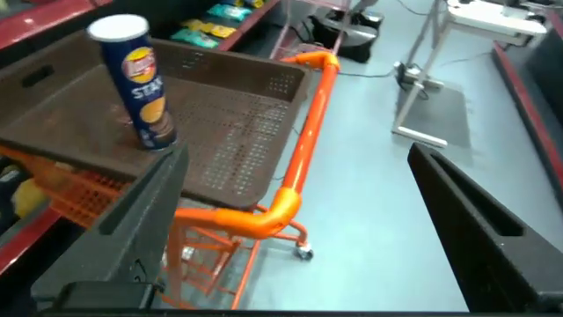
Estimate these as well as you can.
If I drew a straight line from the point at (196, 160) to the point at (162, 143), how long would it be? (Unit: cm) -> 7.0
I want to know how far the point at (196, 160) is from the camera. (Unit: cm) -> 49.3
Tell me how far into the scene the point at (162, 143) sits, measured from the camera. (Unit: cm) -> 50.2
